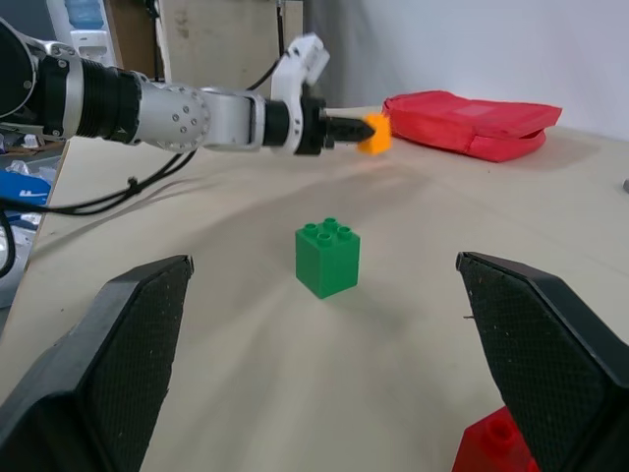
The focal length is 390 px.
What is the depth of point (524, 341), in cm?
7.4
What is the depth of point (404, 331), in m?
0.226
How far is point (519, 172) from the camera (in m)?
0.483
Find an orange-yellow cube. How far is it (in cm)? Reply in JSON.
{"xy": [378, 143], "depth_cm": 48.7}
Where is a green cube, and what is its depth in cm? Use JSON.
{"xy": [326, 246], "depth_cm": 24.2}
